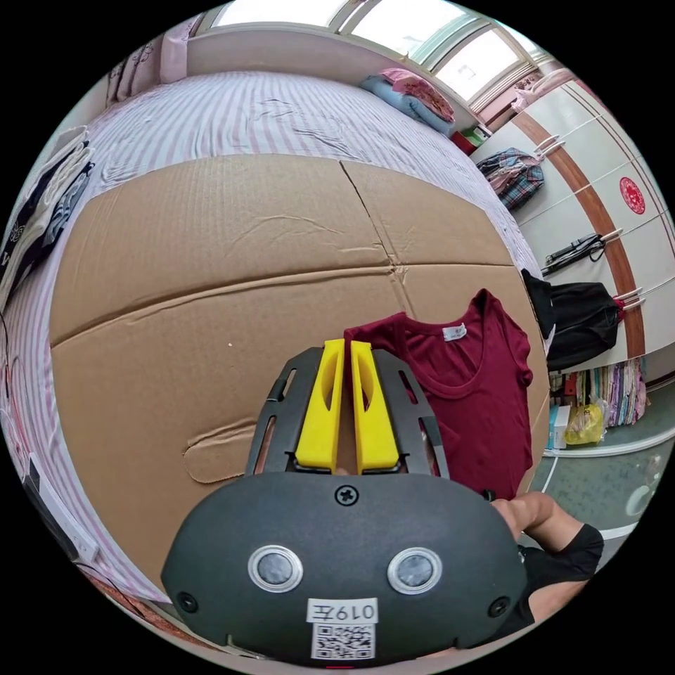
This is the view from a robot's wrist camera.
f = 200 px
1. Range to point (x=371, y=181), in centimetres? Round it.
40 centimetres
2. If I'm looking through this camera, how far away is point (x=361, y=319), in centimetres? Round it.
30 centimetres
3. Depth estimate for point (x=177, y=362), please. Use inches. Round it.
8 inches
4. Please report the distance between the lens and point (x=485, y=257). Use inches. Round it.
22 inches
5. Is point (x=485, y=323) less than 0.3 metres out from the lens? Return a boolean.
false
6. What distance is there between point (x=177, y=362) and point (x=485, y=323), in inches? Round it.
24 inches
